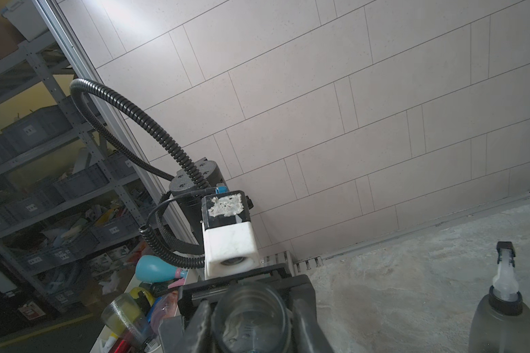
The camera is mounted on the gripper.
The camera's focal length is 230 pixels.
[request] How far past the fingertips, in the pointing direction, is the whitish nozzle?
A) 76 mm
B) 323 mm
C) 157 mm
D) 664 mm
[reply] C
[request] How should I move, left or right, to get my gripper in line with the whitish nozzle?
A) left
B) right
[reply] B
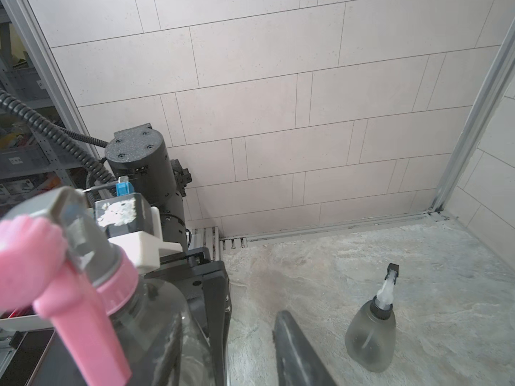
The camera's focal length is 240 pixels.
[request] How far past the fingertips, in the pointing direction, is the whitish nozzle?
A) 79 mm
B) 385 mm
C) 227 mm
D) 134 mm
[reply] C
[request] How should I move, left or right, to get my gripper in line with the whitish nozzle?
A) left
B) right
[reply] B
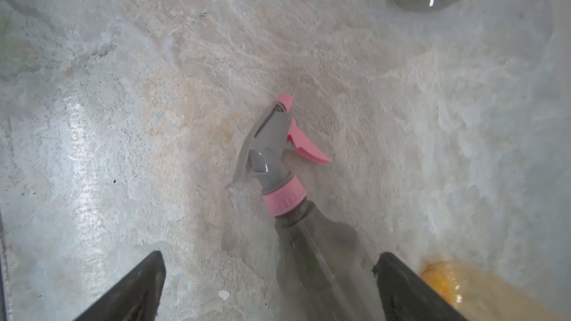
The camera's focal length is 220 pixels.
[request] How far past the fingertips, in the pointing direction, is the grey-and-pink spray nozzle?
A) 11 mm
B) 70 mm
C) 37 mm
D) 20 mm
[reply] B
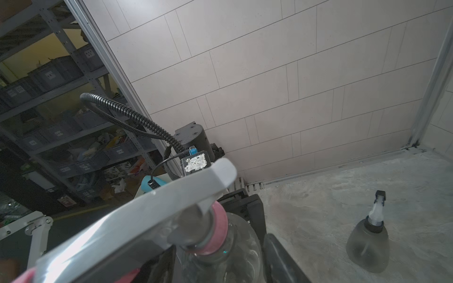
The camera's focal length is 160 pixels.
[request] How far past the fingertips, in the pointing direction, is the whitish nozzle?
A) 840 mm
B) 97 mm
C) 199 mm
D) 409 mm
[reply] C
